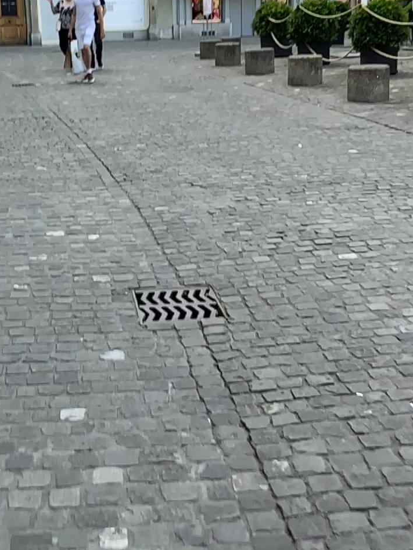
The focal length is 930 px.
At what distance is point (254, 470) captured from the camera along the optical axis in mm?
2677

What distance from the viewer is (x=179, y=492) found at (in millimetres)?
2561

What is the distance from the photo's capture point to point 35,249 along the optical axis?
4.93m

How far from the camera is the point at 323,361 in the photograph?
344 centimetres

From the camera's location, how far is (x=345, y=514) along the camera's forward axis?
96.5 inches

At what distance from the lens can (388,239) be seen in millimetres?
4937

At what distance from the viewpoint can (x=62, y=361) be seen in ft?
11.4

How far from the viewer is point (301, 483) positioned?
2.60 meters

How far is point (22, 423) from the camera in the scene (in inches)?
117

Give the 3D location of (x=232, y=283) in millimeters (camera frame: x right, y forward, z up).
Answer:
(118, 4357, -39)
